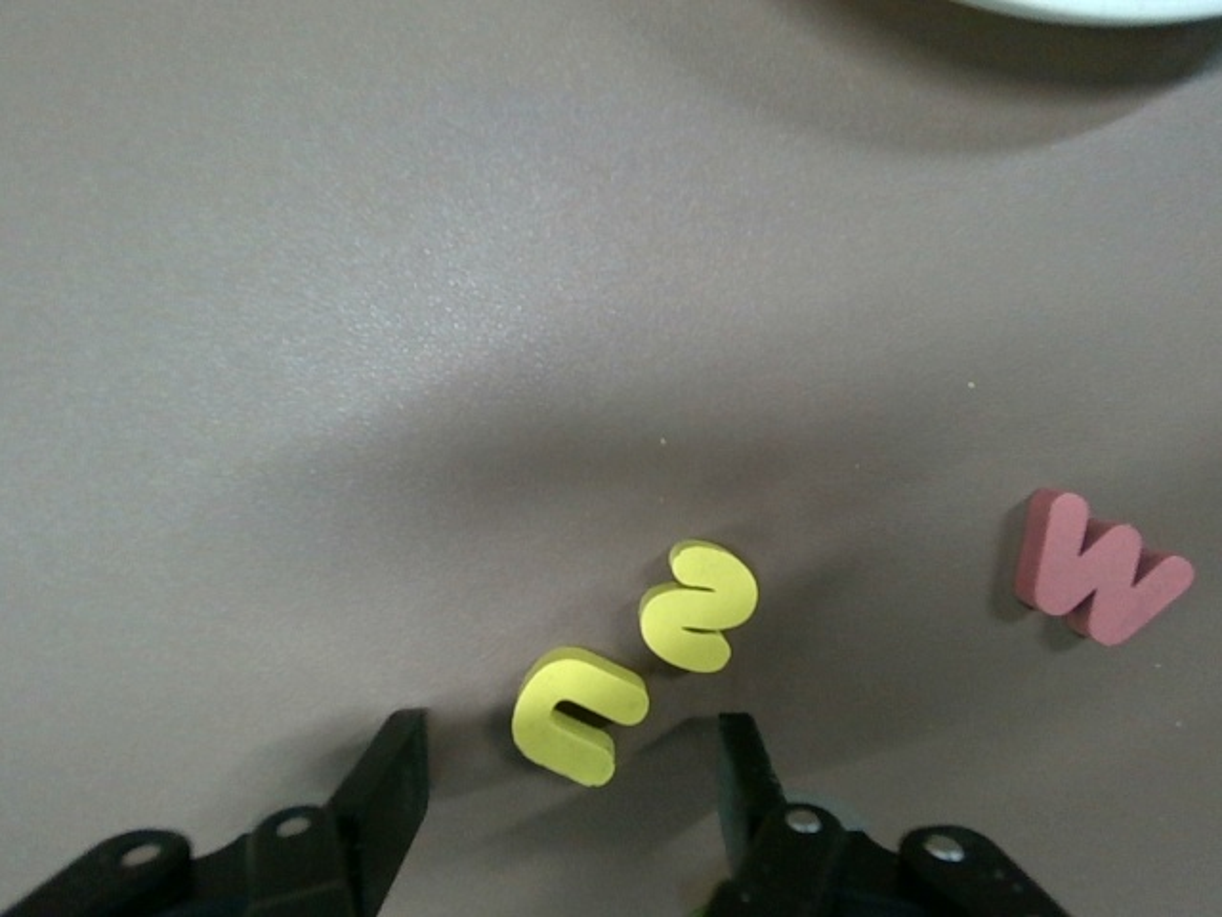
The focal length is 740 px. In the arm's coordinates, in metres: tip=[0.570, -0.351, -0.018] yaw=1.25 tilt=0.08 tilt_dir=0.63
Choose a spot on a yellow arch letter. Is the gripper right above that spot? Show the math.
Yellow arch letter: at (543, 723)
Going straight down, the gripper lands at: (570, 746)
Gap right in the image ~ -0.006 m
Gap up in the image ~ 0.014 m
Image right, in the arm's axes = (cos(yaw), sin(yaw)) = (cos(1.25), sin(1.25)) = (0.315, 0.949)
Image up, in the arm's axes = (-sin(yaw), cos(yaw)) = (-0.949, 0.315)
Move = gap right * image right + gap up * image up = -0.006 * (0.315, 0.949) + 0.014 * (-0.949, 0.315) = (-0.015, -0.001) m
New position = tip + move = (0.570, -0.351) + (-0.015, -0.001) = (0.555, -0.352) m
Distance to move = sqrt((-0.015)**2 + (-0.001)**2) = 0.015 m
Lined up (within 0.02 m)? 0.015 < 0.02, so yes
